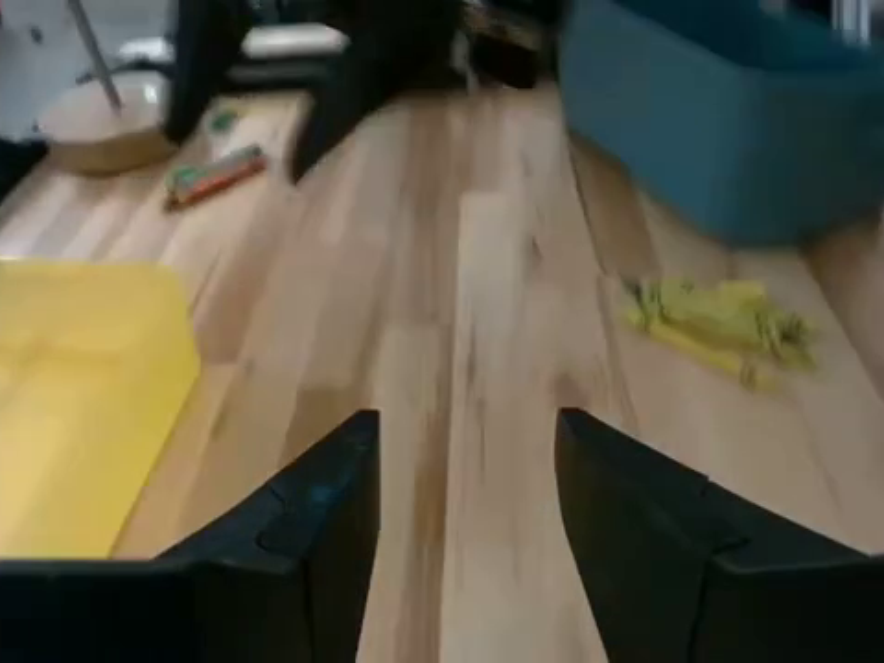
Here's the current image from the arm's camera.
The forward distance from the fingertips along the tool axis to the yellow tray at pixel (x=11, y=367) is 253 mm.
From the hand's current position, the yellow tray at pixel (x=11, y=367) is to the left.
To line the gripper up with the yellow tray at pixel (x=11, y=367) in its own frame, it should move 273 mm to the left and 93 mm down.
